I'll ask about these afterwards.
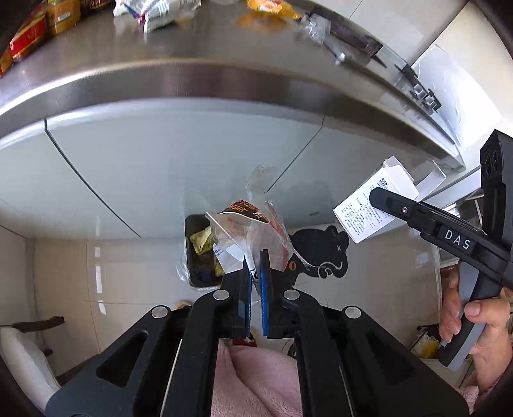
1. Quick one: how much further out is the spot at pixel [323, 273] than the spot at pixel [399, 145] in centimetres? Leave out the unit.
71.0
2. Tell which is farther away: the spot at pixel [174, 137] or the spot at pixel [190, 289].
spot at pixel [190, 289]
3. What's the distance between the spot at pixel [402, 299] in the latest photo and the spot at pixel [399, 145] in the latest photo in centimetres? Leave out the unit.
150.5
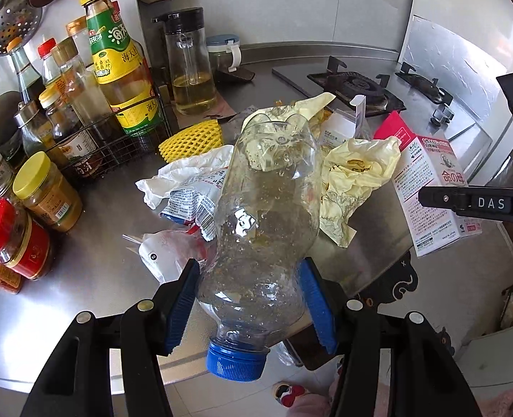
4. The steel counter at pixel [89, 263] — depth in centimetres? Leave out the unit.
21.7
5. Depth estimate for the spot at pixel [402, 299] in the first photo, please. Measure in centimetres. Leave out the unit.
112.0
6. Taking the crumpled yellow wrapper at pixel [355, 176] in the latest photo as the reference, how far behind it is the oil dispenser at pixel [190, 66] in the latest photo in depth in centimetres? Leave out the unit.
9.5
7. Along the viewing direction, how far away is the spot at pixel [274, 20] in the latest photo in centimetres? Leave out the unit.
45.3
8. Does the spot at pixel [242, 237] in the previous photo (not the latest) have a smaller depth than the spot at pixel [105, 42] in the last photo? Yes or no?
Yes
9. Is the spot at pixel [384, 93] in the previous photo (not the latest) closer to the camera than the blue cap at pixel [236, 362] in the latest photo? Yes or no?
No
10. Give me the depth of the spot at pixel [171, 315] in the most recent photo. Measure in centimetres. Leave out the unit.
7.0
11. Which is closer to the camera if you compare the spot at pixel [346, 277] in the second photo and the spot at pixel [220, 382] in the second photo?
spot at pixel [346, 277] in the second photo
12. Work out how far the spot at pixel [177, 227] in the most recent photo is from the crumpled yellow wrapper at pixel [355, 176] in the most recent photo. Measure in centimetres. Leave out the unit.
20.0
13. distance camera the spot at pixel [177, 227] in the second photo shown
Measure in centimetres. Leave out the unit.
24.9
